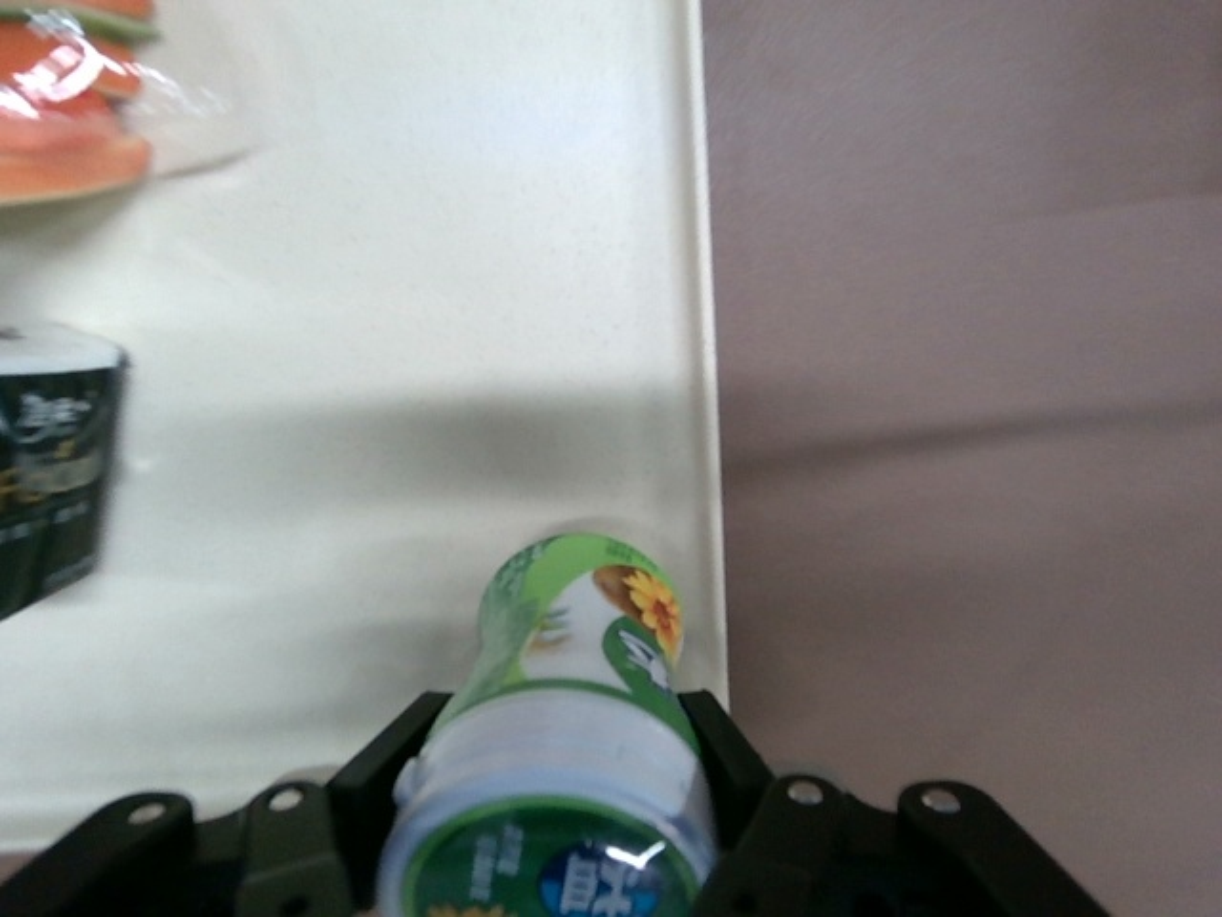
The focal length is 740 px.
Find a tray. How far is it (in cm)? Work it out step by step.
Position in the image: (413, 329)
Endpoints: (123, 424), (715, 424)
Apparent span = 715 - 123 = 592 px
Physical span: about 17.5 cm
Depth = focal length * physical span / apparent span = 740 * 17.5 / 592 = 21.9 cm
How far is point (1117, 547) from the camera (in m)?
0.224
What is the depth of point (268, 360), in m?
0.212
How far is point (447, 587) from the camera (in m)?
0.228
